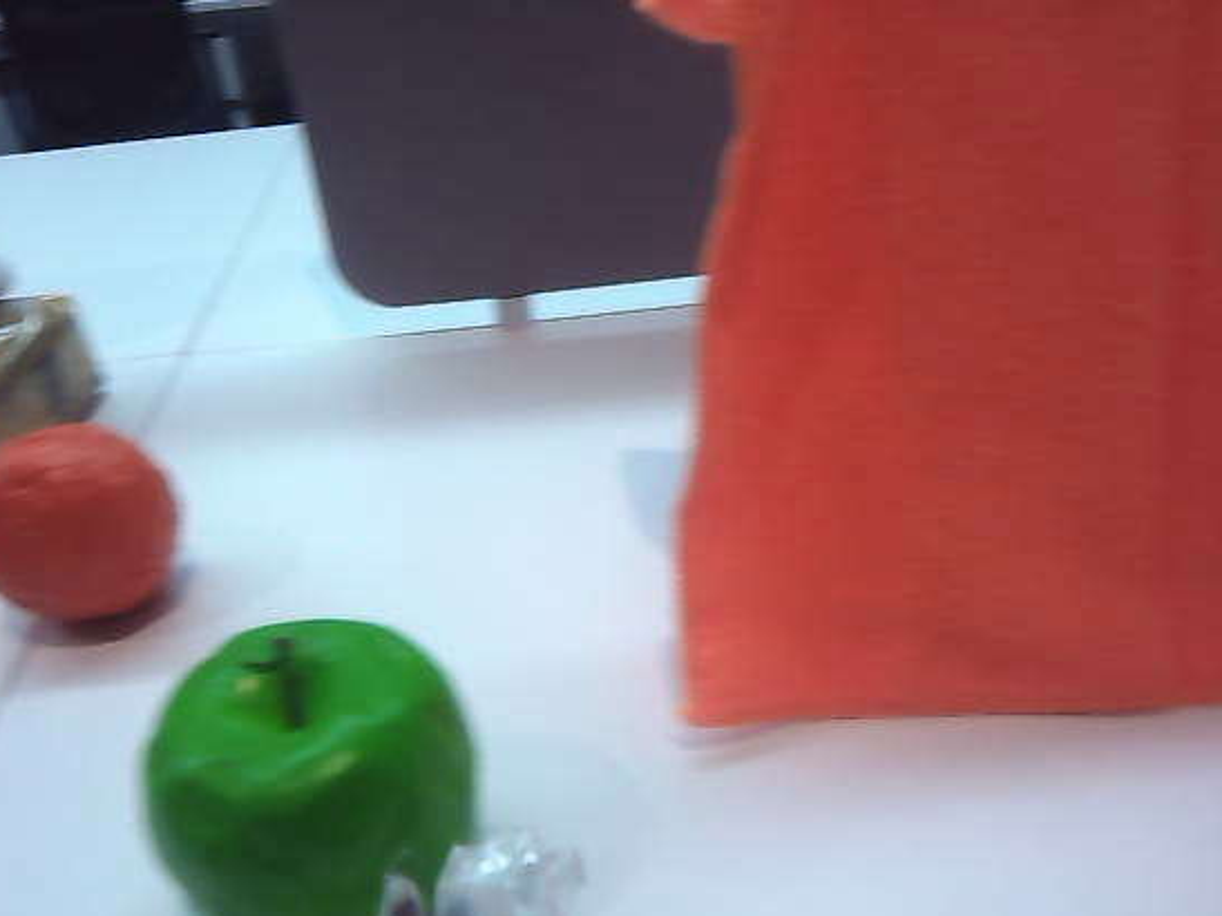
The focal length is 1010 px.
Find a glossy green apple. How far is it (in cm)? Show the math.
Position in the image: (309, 783)
Edges: (183, 898), (440, 669)
Apparent size = sqrt((440 - 183)**2 + (898 - 669)**2) = 344 px
Physical size ~ 7.6 cm
Distance = focal length * physical size / apparent size = 1010 * 7.6 / 344 = 22.3 cm
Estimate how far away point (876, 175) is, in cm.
27.5
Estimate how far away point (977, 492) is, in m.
0.30
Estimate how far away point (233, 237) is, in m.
0.81
